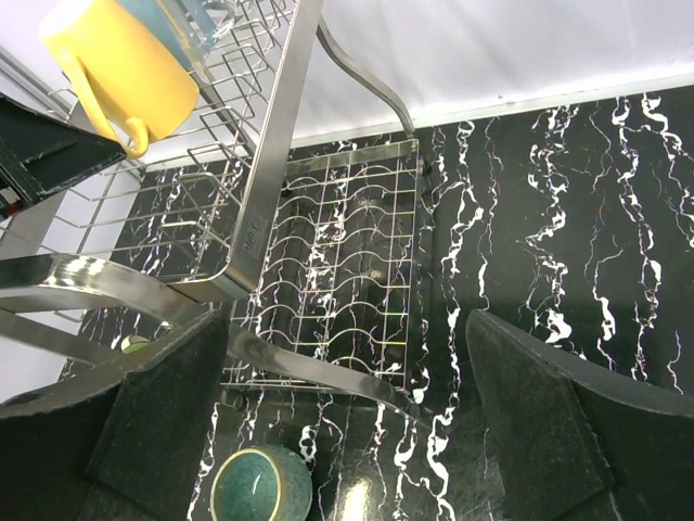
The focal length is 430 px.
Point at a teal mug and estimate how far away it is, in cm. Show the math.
Location: (259, 483)
Endpoints: (213, 483), (311, 483)
Size in pixels = 311 - 213 = 98 px
Real size ≈ 11.4 cm
Distance = focal length * real size / size in pixels = 430 * 11.4 / 98 = 50.0 cm
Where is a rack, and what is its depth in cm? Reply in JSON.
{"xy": [325, 251], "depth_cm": 68.3}
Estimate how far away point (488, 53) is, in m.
0.625
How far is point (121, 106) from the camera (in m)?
0.346
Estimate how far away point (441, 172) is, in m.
0.672
